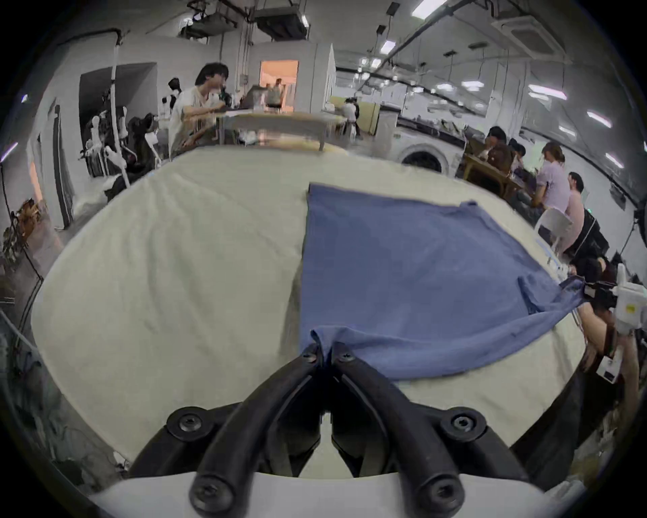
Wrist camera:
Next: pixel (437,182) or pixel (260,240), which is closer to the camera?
pixel (260,240)
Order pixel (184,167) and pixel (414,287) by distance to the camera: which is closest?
pixel (414,287)
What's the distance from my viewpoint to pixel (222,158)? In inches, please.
about 24.8 inches
